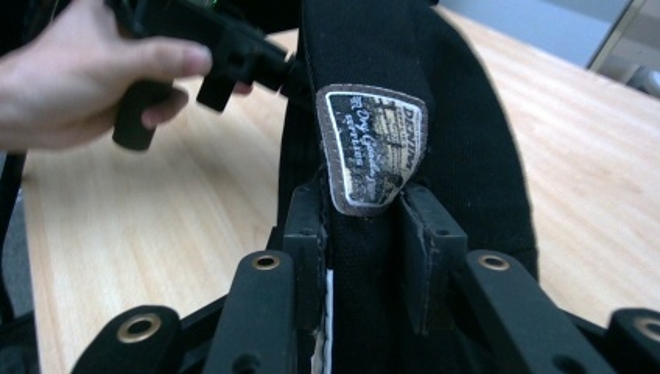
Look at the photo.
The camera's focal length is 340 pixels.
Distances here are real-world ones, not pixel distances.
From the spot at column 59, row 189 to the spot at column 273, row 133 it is 17 cm.
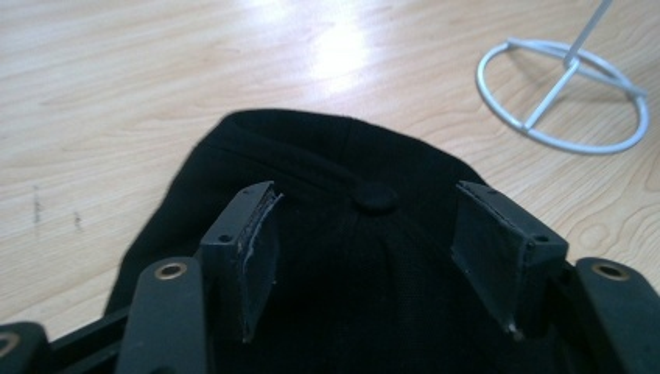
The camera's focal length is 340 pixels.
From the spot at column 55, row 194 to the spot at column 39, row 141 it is 5 cm.
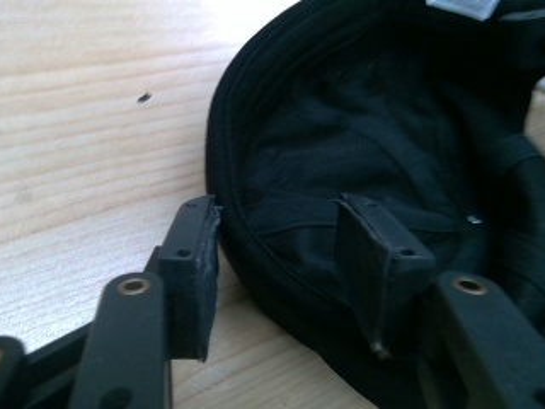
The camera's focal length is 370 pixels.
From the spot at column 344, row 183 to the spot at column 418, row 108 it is 7 cm.
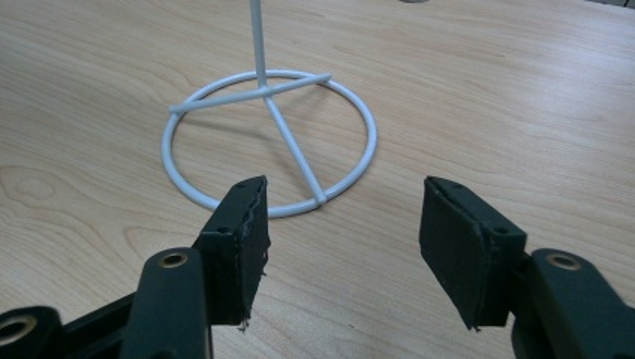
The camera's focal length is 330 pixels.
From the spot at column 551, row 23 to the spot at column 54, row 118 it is 45 cm.
